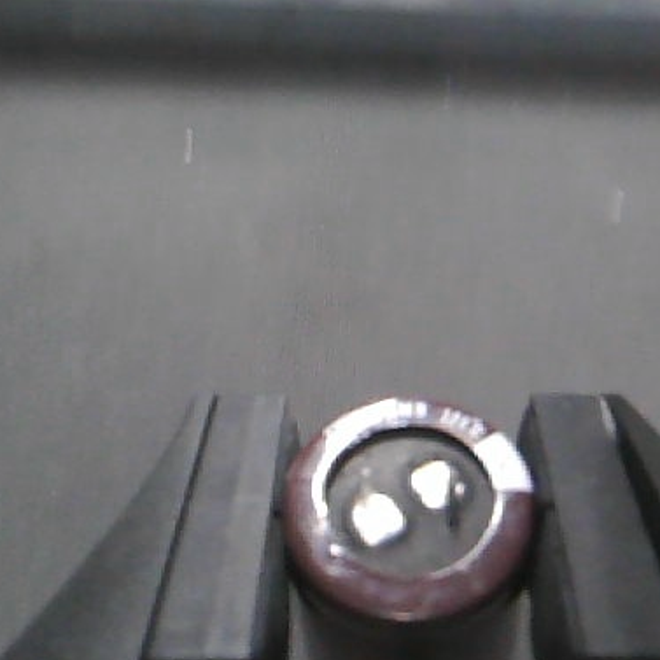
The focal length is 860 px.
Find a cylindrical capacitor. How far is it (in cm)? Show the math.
Position in the image: (410, 508)
Endpoints: (287, 534), (531, 534)
Span in the image = 531 − 287 = 244 px
Actual span ≈ 2.5 cm
Depth = focal length × actual span / span in the image = 860 × 2.5 / 244 = 8.8 cm
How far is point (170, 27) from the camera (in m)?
0.678
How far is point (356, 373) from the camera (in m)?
0.460
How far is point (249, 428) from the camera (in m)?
0.101
